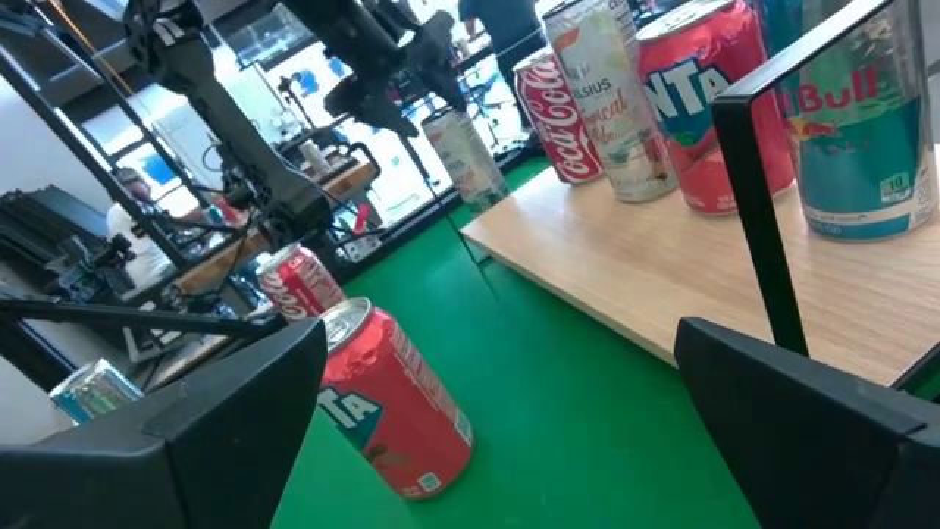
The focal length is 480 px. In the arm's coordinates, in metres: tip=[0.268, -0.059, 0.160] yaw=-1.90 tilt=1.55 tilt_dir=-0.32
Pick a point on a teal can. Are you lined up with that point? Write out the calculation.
Teal can: pixel (865, 140)
Spot straight below the gripper: below the picture
Error right in the picture ~ 0.155 m
Error up in the picture ~ 0.111 m
Picture right, in the arm's axes = (cos(yaw), sin(yaw)) = (cos(-1.90), sin(-1.90)) = (-0.323, -0.946)
Picture up, in the arm's axes = (-sin(yaw), cos(yaw)) = (0.946, -0.323)
Move = error right * picture right + error up * picture up = 0.155 * (-0.323, -0.946) + 0.111 * (0.946, -0.323) = (0.055, -0.182) m
New position = tip + move = (0.268, -0.059) + (0.055, -0.182) = (0.323, -0.241) m
Length of the move = sqrt(0.055**2 + (-0.182)**2) = 0.190 m
Lined up (within 0.02 m)? 0.190 >= 0.02, so no
